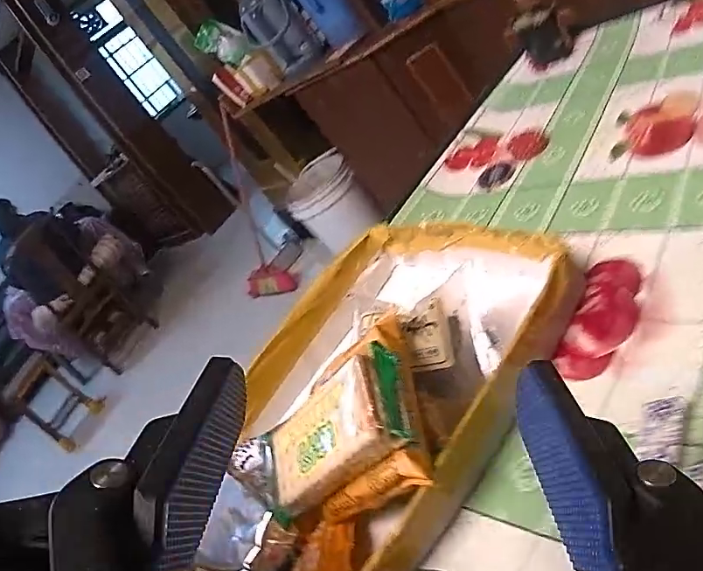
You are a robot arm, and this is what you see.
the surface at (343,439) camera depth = 10 inches
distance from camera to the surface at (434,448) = 10 inches
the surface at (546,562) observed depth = 8 inches
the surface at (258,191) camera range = 108 inches
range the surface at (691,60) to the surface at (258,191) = 99 inches
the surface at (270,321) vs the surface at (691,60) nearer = the surface at (691,60)
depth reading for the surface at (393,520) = 11 inches
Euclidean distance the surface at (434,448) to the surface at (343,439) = 2 inches
